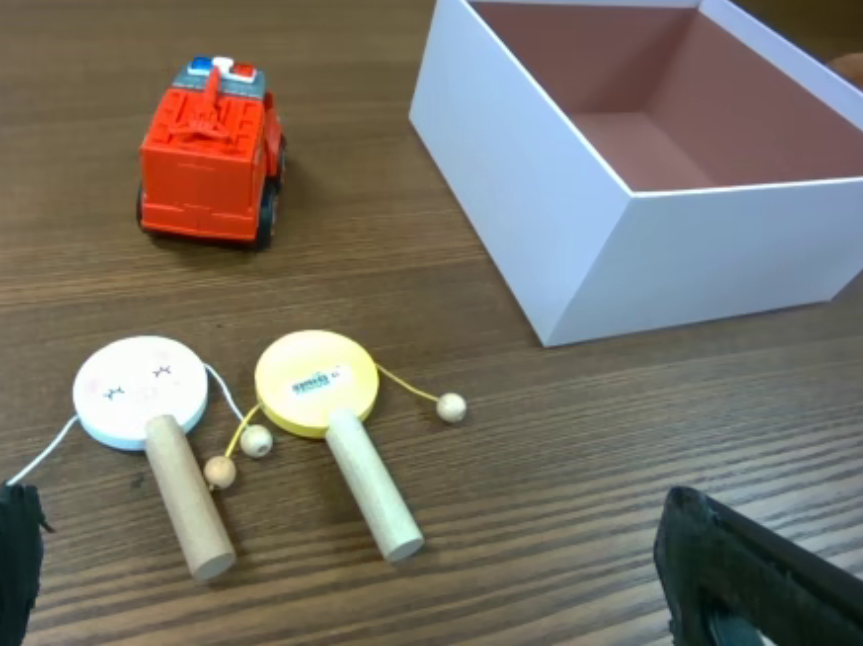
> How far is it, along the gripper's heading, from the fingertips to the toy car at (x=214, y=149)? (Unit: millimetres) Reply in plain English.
The approach-axis offset between the TCP and the toy car at (x=214, y=149) is 188 millimetres.
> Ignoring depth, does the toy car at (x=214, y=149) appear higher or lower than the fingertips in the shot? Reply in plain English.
In the shot, the toy car at (x=214, y=149) appears higher than the fingertips.
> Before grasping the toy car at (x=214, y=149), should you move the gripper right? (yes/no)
no
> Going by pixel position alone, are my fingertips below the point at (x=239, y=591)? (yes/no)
No.
